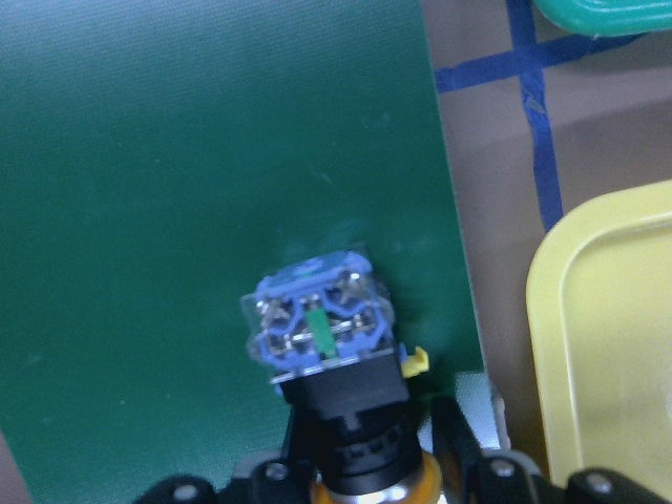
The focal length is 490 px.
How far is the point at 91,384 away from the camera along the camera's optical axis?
0.145 metres

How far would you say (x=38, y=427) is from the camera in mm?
147

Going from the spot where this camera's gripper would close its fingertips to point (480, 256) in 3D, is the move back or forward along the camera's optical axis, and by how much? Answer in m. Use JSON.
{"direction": "forward", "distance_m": 0.052}

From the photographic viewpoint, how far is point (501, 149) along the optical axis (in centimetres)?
20.3

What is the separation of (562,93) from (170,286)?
0.554ft

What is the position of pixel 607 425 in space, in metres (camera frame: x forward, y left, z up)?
(0.231, -0.128, -0.083)

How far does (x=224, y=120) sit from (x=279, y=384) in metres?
0.072

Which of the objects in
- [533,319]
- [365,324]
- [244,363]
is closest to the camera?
[365,324]

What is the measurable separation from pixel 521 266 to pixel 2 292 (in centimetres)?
19.1

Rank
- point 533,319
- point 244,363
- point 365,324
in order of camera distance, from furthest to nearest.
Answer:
point 533,319 → point 244,363 → point 365,324

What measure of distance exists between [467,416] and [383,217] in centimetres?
6.9

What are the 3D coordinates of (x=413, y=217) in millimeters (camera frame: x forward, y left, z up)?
(138, -21, 10)

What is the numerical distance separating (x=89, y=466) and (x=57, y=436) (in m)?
0.014

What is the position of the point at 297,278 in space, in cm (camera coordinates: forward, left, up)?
(12.9, 1.1, -0.7)

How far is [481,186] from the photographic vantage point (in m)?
0.206

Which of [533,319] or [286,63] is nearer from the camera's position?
[286,63]

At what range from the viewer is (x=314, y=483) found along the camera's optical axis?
0.130 metres

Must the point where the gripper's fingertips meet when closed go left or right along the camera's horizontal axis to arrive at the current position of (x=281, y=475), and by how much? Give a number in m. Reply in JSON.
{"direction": "left", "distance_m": 0.025}

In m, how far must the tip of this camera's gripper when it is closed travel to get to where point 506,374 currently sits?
0.091

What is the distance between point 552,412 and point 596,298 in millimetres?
56

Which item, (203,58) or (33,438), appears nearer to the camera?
(203,58)

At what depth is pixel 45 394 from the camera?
145 millimetres

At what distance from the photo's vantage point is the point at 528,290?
18.4 cm

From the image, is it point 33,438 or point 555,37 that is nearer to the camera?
point 33,438

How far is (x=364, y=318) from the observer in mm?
125

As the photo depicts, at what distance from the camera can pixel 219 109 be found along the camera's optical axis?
0.131 m

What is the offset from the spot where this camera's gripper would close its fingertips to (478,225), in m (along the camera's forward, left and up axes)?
(0.049, -0.048, 0.069)
